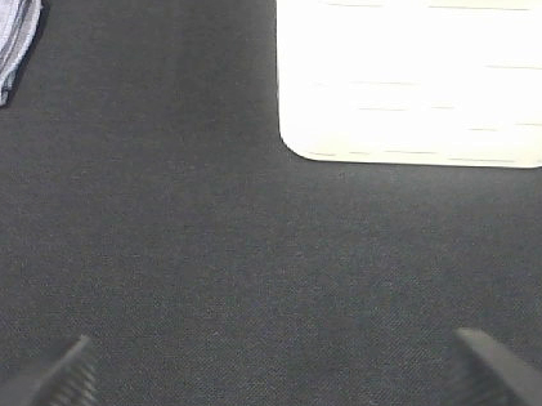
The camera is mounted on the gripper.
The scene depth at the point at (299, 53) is 0.40 m.
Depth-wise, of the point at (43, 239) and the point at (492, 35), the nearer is the point at (492, 35).
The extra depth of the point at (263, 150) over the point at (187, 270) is 0.08 m.
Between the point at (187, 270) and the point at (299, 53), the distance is 0.16 m.
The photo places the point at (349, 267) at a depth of 0.43 m.
